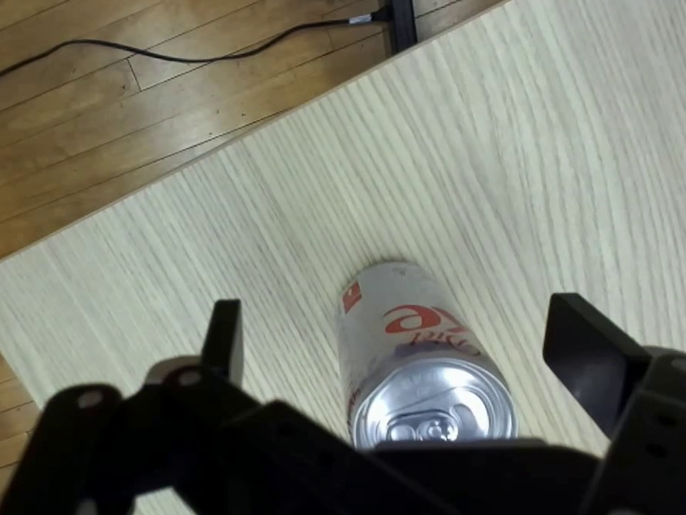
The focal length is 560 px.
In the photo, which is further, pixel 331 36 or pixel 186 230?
pixel 331 36

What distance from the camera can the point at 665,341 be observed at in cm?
30.2

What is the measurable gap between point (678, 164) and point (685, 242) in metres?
0.04

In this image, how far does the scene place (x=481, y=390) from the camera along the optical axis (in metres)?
0.19

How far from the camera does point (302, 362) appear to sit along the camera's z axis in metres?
0.29

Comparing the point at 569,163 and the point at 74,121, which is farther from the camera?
the point at 74,121

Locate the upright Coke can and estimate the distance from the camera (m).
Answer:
(419, 358), 0.185 m

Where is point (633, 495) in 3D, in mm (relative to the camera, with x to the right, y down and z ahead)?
(37, 31, 77)

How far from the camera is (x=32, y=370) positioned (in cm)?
28.8

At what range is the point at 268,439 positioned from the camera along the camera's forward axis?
86 millimetres

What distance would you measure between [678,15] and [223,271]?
0.765 feet

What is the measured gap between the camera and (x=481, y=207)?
0.909 ft

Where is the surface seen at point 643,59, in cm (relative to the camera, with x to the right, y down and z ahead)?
(13.1, -8.7, 26.2)

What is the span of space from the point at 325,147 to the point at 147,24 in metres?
0.79

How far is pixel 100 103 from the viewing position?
93.3 centimetres

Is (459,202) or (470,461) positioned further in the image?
(459,202)

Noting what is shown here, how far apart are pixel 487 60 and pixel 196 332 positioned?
19.1 centimetres

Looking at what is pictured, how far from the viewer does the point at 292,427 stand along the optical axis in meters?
0.09
